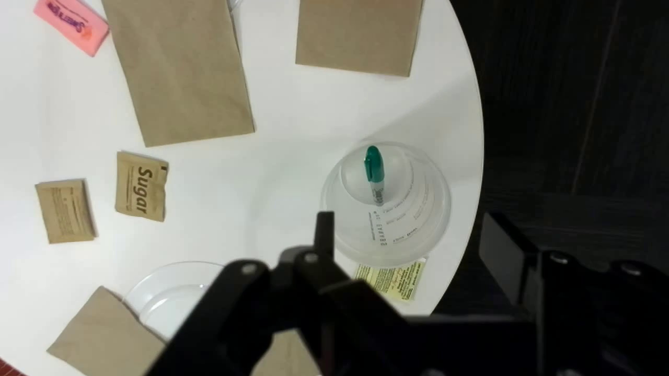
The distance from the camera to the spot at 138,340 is 411 millimetres.
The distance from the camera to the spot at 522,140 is 1111 millimetres.
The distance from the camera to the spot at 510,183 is 1145 millimetres.
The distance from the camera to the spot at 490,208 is 1166 millimetres.
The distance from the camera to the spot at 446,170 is 373 millimetres.
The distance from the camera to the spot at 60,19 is 338 millimetres.
